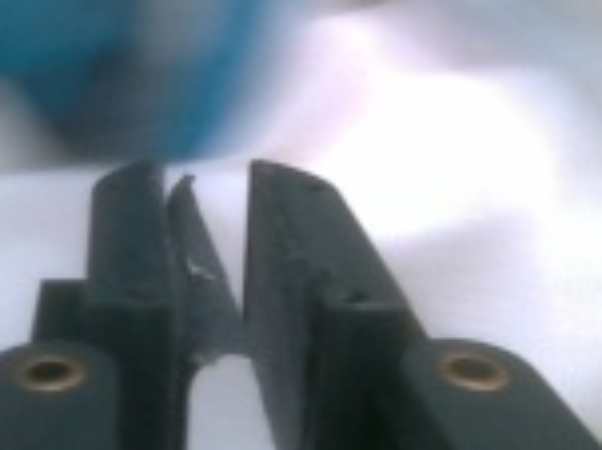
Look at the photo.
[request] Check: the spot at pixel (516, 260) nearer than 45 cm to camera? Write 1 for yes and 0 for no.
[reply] 1
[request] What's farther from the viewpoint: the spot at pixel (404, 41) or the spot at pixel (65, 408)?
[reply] The spot at pixel (404, 41).
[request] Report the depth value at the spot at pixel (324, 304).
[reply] 7.6 cm.
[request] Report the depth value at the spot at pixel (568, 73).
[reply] 26.0 cm.
